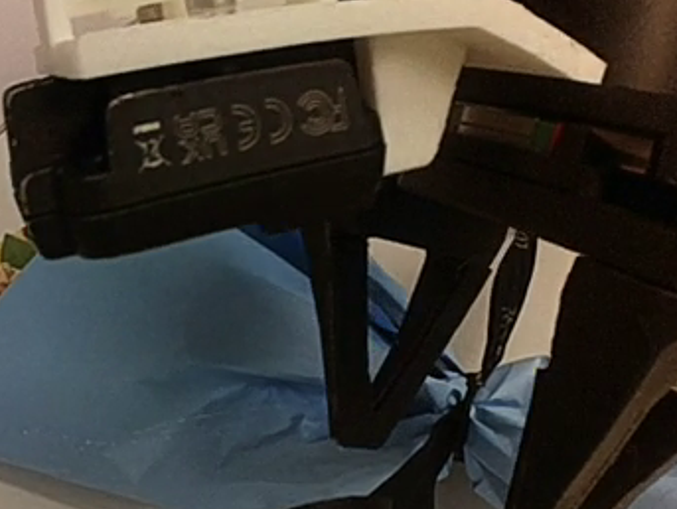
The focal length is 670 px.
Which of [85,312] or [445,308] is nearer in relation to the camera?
[445,308]

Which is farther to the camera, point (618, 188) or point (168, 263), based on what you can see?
point (168, 263)

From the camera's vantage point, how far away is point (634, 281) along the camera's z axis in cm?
10.0

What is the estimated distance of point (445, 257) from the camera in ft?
0.622

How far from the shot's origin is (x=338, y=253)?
16.4cm

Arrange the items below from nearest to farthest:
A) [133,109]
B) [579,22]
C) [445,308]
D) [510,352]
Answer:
[133,109], [579,22], [445,308], [510,352]

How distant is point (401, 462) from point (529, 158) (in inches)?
6.82

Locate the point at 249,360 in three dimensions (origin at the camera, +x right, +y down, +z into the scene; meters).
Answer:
(-0.034, 0.040, 0.253)

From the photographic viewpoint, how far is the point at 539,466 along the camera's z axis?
119mm

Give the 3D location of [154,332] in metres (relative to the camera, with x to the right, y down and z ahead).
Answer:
(-0.073, 0.031, 0.260)

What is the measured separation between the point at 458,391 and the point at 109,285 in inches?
6.09

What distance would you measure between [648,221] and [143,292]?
216 millimetres

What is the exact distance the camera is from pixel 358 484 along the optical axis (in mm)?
254

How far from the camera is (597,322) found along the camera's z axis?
106 mm

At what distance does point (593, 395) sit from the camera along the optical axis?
10.8 cm

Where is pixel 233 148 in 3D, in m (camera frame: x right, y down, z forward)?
(-0.013, -0.014, 0.086)

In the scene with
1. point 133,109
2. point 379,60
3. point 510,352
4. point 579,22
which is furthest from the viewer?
point 510,352

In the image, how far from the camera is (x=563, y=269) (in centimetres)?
39.0

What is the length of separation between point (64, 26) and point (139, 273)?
0.680 feet

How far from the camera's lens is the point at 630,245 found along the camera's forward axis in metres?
0.101

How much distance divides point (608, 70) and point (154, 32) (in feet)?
0.283

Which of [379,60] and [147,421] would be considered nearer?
[379,60]
